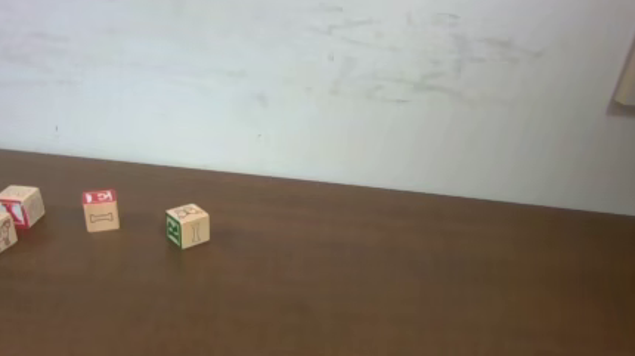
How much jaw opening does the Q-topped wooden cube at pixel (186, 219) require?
around 1.5 inches
